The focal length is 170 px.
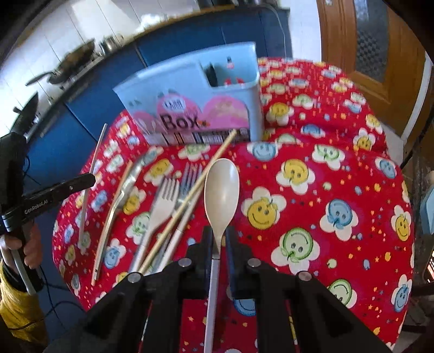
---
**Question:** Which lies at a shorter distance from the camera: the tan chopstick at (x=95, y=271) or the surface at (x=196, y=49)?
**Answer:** tan chopstick at (x=95, y=271)

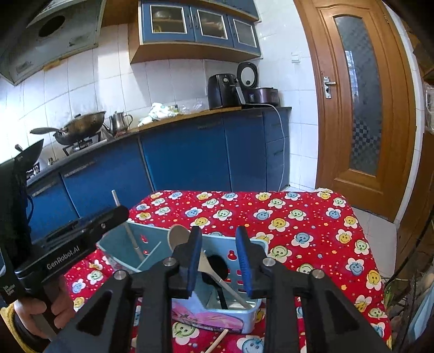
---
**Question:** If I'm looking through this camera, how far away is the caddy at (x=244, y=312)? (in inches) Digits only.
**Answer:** 4

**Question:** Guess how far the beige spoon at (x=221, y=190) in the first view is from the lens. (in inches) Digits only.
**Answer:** 5

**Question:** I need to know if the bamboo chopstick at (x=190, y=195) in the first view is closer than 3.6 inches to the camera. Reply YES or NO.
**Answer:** NO

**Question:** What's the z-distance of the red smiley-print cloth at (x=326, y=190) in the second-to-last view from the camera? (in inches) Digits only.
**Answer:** 5

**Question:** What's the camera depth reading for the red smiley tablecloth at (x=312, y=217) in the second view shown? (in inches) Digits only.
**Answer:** 12

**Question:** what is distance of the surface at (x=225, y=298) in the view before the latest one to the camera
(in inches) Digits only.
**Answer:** 4

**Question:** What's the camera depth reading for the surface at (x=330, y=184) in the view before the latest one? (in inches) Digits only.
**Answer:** 5

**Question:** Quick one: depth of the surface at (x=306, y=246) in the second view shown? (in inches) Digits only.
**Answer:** 9

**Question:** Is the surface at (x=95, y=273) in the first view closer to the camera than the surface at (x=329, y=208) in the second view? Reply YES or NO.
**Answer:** YES

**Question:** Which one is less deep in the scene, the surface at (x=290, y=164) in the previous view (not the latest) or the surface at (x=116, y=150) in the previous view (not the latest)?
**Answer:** surface at (x=290, y=164) in the previous view (not the latest)

